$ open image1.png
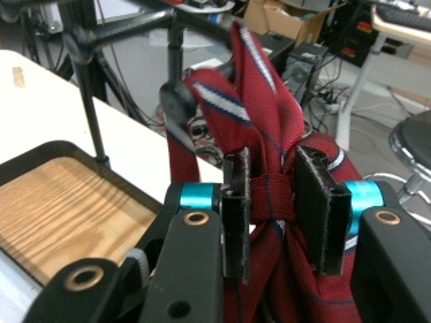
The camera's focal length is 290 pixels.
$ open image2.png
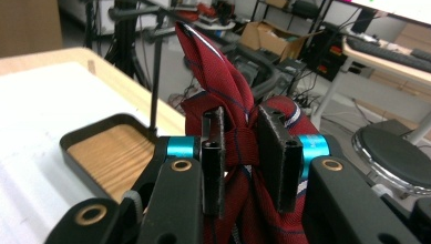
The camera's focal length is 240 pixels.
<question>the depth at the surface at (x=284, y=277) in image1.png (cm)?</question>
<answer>I'd say 9.5 centimetres.</answer>
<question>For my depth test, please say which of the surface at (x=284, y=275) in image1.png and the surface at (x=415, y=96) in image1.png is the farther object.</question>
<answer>The surface at (x=415, y=96) in image1.png is the more distant one.</answer>
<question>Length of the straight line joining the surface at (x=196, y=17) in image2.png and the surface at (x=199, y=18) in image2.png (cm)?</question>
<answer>About 3.9 centimetres, straight-line.</answer>
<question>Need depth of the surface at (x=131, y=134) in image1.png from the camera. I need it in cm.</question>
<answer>Maybe 37.1 centimetres.</answer>
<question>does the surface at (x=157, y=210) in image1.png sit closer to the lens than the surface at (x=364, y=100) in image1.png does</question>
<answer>yes</answer>
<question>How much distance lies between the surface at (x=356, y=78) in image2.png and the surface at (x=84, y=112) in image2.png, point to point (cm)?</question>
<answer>My estimate is 163.5 centimetres.</answer>
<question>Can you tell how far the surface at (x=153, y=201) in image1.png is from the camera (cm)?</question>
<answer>Roughly 26.7 centimetres from the viewpoint.</answer>
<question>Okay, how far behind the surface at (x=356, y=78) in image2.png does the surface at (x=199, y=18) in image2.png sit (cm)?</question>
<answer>I'd say 114.2 centimetres.</answer>
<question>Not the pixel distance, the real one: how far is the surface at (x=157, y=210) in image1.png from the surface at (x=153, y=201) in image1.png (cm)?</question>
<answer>That's roughly 0.9 centimetres.</answer>
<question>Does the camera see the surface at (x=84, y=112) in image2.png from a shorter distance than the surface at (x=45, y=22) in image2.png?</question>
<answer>yes</answer>
